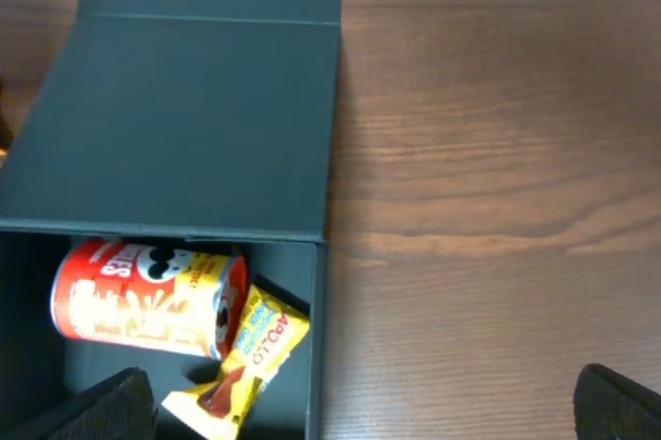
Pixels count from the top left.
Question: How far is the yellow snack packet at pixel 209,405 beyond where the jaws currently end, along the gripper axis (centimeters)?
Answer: 15 cm.

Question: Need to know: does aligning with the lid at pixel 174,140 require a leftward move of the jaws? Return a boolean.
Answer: True

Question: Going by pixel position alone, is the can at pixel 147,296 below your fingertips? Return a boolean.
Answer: False.

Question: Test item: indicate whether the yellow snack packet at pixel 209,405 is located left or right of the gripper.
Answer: Left.

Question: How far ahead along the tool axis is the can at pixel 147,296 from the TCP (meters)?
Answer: 0.15 m.

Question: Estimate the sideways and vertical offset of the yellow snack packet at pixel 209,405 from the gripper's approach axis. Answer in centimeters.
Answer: 10 cm to the left, 16 cm down.

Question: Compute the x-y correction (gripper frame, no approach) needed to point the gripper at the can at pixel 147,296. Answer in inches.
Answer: 5 in to the left, 3 in down.

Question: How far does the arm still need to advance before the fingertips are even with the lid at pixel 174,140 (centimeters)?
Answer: 21 cm.

